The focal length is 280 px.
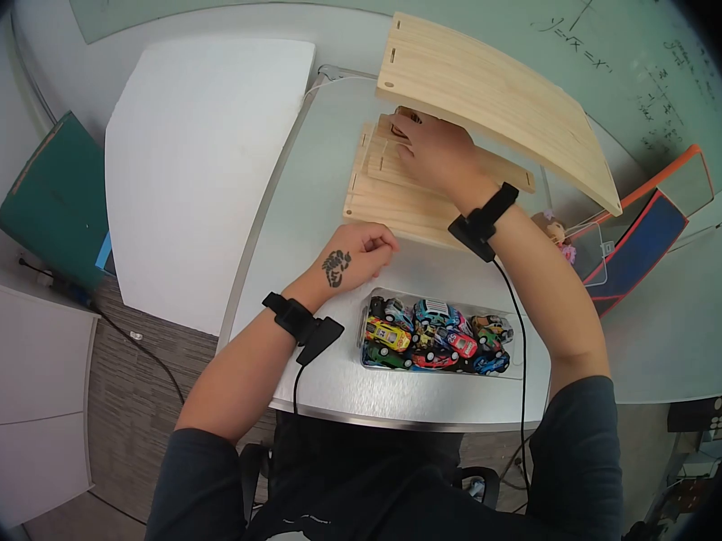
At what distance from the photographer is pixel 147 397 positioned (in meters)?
0.780

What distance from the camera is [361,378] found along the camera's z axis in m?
0.363

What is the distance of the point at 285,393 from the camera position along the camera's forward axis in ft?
1.099

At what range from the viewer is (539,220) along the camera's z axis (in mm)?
430

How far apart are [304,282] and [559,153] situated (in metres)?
0.327

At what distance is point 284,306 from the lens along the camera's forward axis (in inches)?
12.11

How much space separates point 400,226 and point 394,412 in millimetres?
277

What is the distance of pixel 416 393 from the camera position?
0.372 meters

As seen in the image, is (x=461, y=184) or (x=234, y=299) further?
(x=234, y=299)

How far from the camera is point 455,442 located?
0.513 meters

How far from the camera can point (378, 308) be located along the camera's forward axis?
0.360m

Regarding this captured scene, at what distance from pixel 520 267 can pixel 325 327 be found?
243 mm

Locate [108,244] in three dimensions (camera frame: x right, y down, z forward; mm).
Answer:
(-926, -100, 699)

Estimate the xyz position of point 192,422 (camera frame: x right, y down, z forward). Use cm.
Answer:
(-19.0, 17.4, 23.8)

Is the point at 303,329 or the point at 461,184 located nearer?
the point at 461,184

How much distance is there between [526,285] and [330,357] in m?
0.267

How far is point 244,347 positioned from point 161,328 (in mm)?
880

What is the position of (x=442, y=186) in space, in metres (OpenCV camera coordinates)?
(0.096, -0.097, 0.302)

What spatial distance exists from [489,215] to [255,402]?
1.114ft

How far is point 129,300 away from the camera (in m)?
0.826
